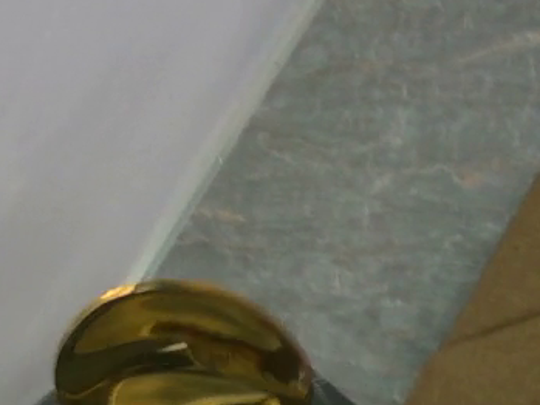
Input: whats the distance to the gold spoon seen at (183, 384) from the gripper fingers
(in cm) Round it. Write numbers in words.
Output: Four centimetres
